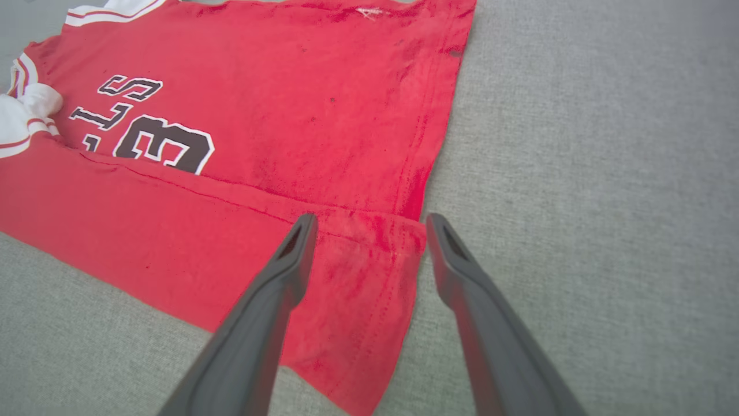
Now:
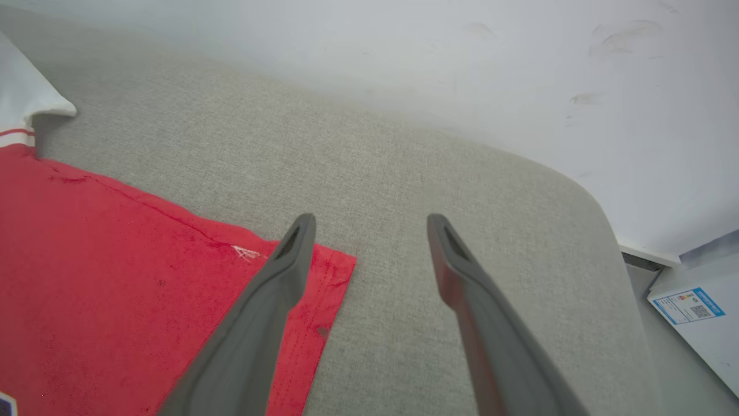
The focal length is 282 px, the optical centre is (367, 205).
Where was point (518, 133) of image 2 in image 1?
out of view
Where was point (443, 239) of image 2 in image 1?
on the gripper
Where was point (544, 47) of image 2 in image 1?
out of view
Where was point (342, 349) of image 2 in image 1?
[509, 201]
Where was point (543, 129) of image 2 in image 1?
out of view
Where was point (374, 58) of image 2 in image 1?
out of view
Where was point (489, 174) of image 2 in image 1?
out of view
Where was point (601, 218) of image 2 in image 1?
out of view
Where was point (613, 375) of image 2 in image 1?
out of view
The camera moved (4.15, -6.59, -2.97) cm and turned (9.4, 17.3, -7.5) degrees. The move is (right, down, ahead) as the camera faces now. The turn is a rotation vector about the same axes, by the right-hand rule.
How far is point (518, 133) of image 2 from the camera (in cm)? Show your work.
In image 1: out of view, so can't triangulate
Estimated depth ≈ 50.9 cm
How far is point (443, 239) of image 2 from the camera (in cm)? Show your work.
In image 1: it moves with the camera, so can't triangulate
Estimated depth ≈ 9.2 cm
